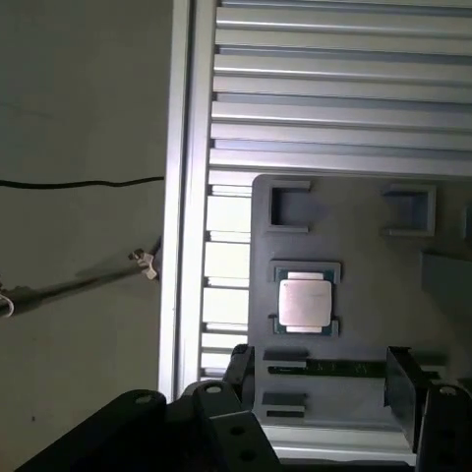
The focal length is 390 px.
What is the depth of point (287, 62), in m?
0.327
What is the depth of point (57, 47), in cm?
115.6
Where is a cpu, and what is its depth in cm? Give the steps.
Position in the image: (305, 303)
Edge pixels: (304, 332), (306, 272)
Size in pixels = sqrt((306 - 304)^2 + (332 - 272)^2) = 60 px
Real size ≈ 4.9 cm
Distance = focal length * real size / size in pixels = 390 * 4.9 / 60 = 31.9 cm
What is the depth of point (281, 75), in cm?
32.9
